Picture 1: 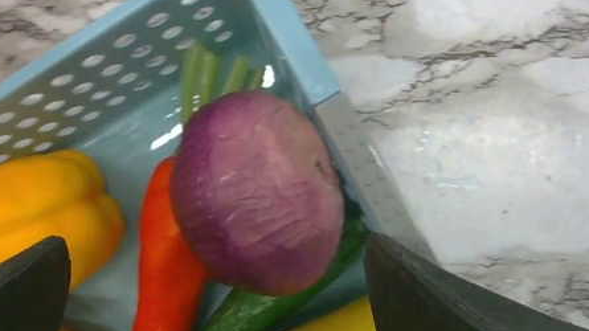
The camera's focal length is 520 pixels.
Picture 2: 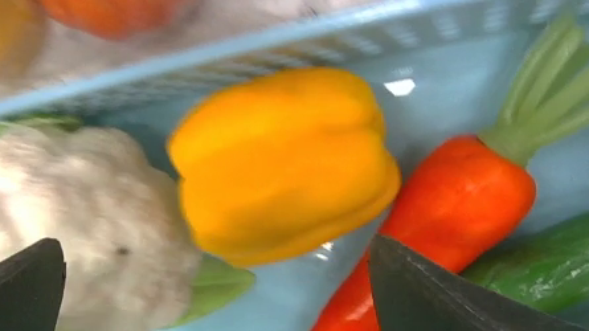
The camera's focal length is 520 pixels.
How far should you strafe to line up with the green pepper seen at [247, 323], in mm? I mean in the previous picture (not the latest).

11 millimetres to the right

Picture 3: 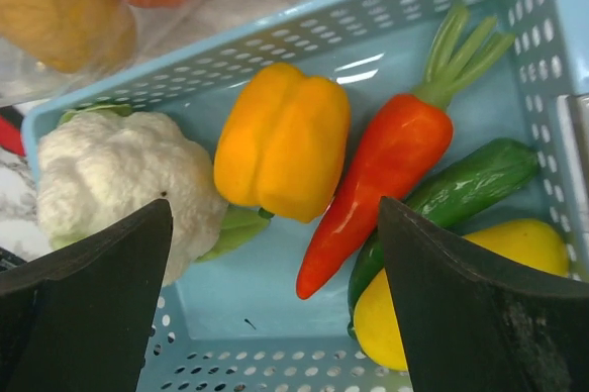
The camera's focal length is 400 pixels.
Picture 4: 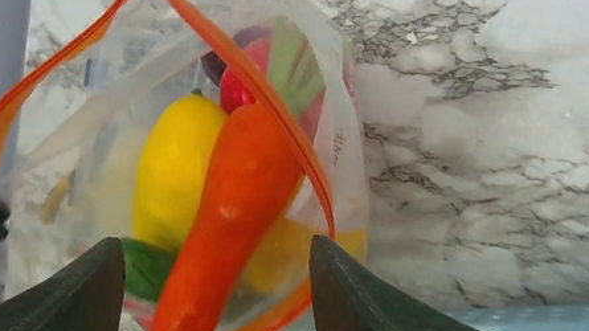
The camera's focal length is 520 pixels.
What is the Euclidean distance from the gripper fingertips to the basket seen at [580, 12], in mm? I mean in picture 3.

129 millimetres

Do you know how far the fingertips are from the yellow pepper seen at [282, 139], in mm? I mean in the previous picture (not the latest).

58 millimetres

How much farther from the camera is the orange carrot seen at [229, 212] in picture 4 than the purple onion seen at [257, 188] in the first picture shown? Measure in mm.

56 millimetres

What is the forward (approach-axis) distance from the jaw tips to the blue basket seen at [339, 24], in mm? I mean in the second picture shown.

54 millimetres

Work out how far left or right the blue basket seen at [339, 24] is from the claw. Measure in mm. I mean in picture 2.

37 millimetres to the right

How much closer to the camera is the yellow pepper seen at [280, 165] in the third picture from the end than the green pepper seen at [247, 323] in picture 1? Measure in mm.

43 millimetres

